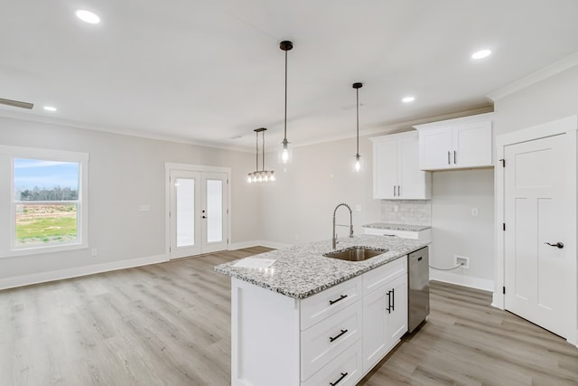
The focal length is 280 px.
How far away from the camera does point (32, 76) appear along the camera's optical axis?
3.15 meters

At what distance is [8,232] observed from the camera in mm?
4441

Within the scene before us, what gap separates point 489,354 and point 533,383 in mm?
396

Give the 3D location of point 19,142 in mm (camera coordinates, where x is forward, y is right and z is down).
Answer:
(4551, -4413, -828)

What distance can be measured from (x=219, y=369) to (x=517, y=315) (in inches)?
138

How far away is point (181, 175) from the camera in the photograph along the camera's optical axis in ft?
21.3

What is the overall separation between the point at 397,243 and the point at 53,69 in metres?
4.17

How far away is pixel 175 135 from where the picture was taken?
6.10 m

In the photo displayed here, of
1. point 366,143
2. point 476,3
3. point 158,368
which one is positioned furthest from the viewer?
point 366,143

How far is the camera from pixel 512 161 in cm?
346

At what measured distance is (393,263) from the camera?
2.57m

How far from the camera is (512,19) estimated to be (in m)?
2.15

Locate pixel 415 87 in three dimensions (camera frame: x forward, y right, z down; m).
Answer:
(3.49, 1.59, -1.33)

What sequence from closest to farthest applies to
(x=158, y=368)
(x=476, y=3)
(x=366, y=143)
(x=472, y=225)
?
(x=476, y=3) < (x=158, y=368) < (x=472, y=225) < (x=366, y=143)

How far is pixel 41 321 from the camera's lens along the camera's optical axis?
3268mm

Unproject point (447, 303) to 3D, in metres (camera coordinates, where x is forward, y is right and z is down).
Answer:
(3.74, 2.13, 1.48)

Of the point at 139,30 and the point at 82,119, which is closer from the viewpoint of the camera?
the point at 139,30

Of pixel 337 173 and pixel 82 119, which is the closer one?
pixel 82 119

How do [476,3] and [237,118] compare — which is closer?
[476,3]

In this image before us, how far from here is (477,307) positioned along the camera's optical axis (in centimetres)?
359

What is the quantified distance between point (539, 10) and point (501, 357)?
9.40 ft

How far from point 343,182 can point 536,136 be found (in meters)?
3.37

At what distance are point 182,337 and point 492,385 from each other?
9.07 feet
